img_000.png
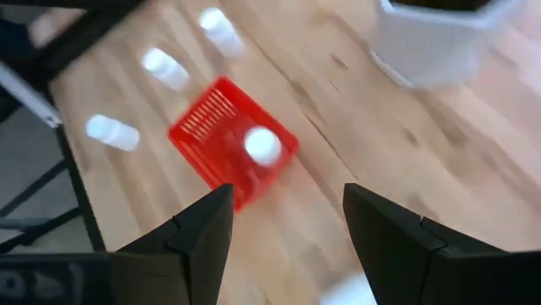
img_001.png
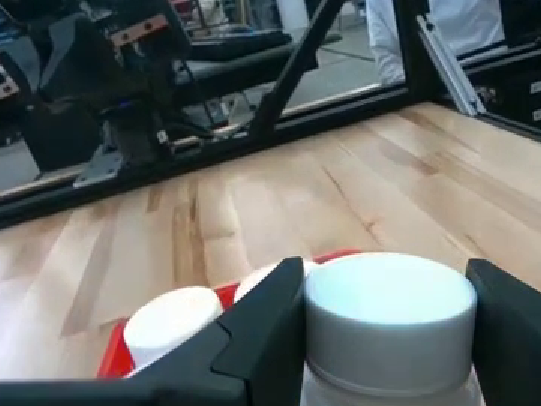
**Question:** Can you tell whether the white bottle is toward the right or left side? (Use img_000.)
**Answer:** Left

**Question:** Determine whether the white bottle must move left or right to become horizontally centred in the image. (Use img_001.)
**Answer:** Left

